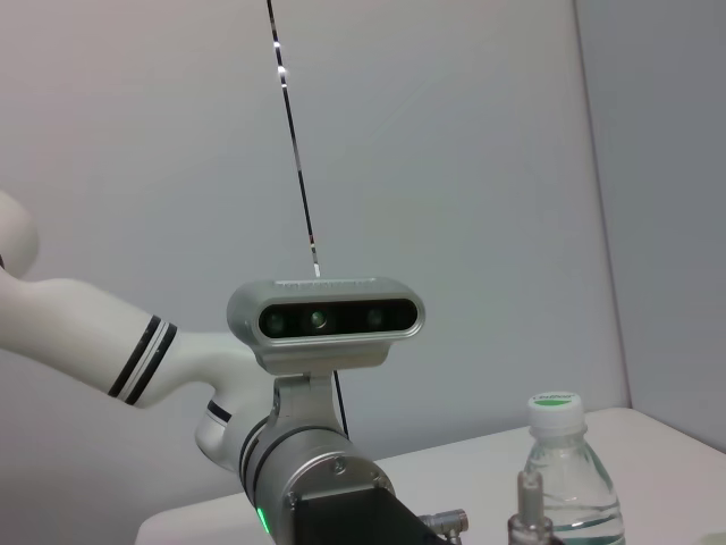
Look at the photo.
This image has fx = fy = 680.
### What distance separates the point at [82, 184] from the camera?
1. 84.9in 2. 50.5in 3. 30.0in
3.

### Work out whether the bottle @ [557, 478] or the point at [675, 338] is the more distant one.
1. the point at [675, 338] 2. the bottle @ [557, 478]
1.

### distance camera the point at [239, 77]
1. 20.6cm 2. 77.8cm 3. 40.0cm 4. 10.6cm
2.

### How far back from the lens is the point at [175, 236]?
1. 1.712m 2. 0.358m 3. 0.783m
3.

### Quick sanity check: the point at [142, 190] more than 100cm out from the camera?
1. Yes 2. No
2.

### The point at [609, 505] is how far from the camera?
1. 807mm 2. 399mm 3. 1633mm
2.

